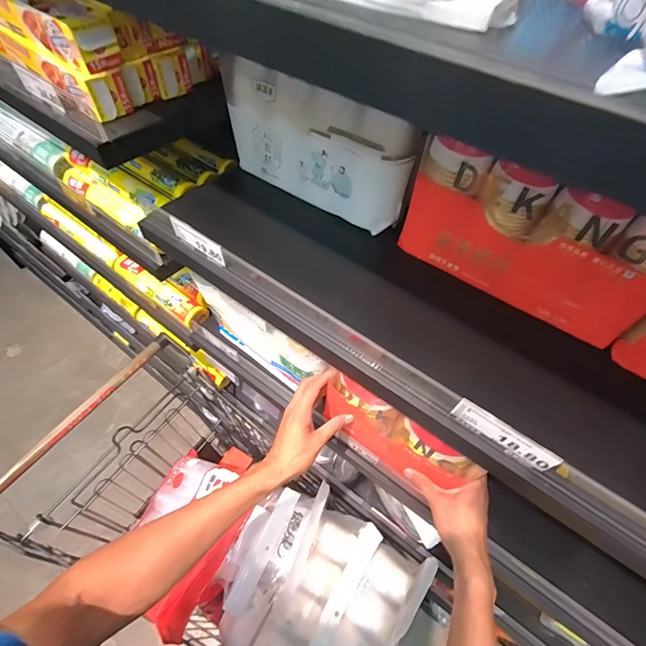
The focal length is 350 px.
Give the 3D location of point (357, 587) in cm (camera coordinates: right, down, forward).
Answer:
(6.5, 49.7, 64.8)

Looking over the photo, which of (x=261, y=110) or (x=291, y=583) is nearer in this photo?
(x=261, y=110)

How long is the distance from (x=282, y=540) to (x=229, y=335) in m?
0.41

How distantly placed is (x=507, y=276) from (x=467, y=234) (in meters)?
0.07

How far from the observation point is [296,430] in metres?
0.48

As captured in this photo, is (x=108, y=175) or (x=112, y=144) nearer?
(x=112, y=144)

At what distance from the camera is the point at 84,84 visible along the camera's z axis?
1.377 feet

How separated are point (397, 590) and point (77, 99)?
907mm

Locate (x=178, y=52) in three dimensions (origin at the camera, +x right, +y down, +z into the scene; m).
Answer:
(-0.188, -0.351, 0.471)

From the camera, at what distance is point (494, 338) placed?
0.57m

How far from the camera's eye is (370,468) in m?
0.58

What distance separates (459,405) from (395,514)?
0.54 meters

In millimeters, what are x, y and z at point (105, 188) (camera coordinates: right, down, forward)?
(-361, -224, 600)

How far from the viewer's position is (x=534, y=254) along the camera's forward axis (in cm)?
37.3

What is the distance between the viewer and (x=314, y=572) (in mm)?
646

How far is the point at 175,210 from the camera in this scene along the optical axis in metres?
0.53

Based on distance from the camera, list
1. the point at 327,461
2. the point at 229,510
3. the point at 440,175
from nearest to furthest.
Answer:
the point at 440,175 < the point at 229,510 < the point at 327,461

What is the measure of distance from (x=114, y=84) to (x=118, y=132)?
55 mm

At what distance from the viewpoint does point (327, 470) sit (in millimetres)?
848

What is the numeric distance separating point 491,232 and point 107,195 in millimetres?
600

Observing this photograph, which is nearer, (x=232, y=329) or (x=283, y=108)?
(x=283, y=108)

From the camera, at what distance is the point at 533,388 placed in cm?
53.9

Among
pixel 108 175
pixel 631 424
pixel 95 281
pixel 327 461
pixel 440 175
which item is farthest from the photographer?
pixel 95 281
